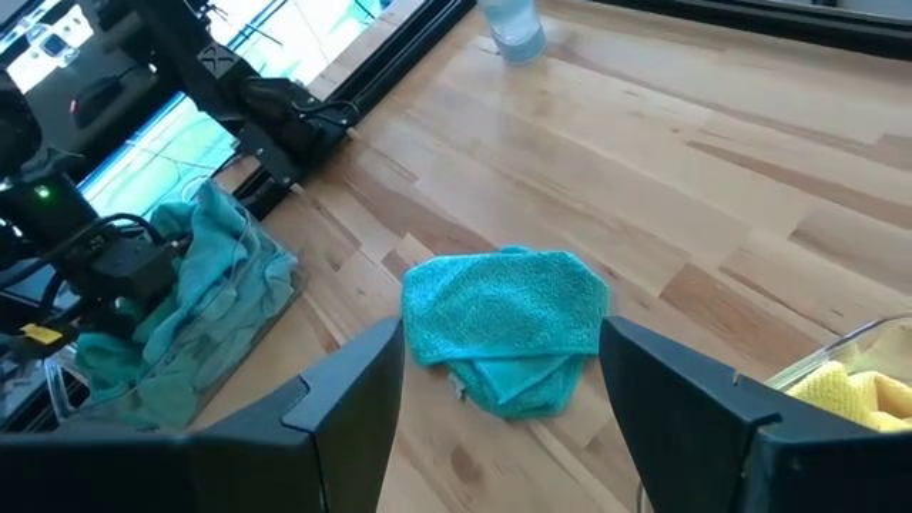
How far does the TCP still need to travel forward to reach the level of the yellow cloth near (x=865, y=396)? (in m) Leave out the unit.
0.058
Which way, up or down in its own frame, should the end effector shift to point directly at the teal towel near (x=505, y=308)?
down
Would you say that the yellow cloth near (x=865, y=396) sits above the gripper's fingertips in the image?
no
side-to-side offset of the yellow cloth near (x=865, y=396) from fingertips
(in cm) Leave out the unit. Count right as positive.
15.2
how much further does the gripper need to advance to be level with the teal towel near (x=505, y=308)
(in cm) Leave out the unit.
24.7
